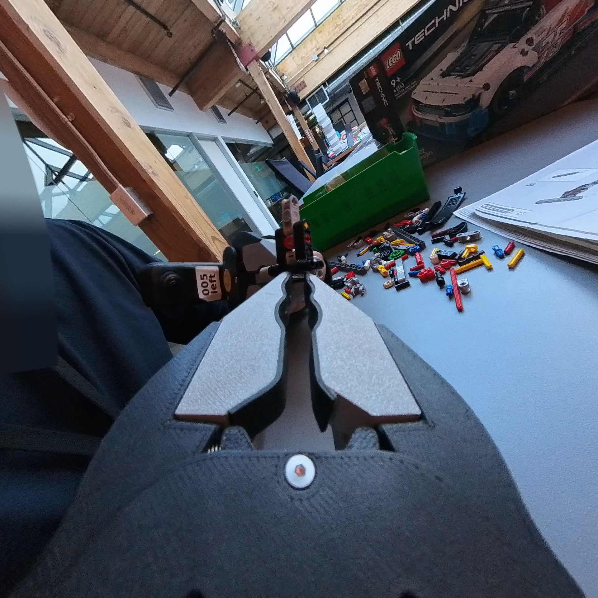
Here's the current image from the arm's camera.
Length of the straight line joining the green bin at 365,194 and the open instruction booklet at 550,210?
They're about 278mm apart.
Judging from the image, how far is the spot at pixel 515,152 from the spot at pixel 453,244?
It comes to 265mm.
Give the 3D distance separating the spot at pixel 533,57 and the spot at pixel 226,150.
roughly 5188mm
By what amount is the spot at pixel 533,57 deeper than the spot at pixel 249,290?
Around 180mm deeper.
Is the spot at pixel 453,244 or the green bin at 365,194 the nearer one?
Looks like the spot at pixel 453,244.
How much distance separates the camera from the open instruction booklet at 550,210?
225mm, roughly.
So how far is the spot at pixel 121,190 from the spot at pixel 249,290?
roughly 865mm
The spot at pixel 382,369 or the spot at pixel 515,152: which one is farther away from the camera?
The spot at pixel 515,152 is the farther one.
